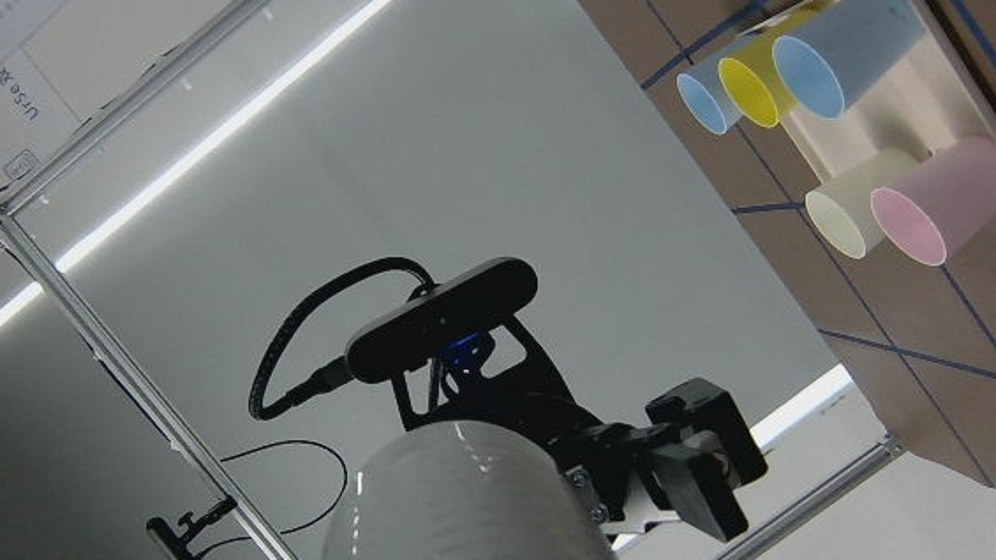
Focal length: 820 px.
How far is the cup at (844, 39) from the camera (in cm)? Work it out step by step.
Physical size ~ 6.4 cm
Edges: (827, 10), (872, 84)
Apparent size = sqrt((872 - 827)**2 + (84 - 10)**2) = 87 px
Distance = focal length * physical size / apparent size = 820 * 6.4 / 87 = 60.3 cm
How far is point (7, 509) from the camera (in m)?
2.537
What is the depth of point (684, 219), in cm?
243.3
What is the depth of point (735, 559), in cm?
144.3
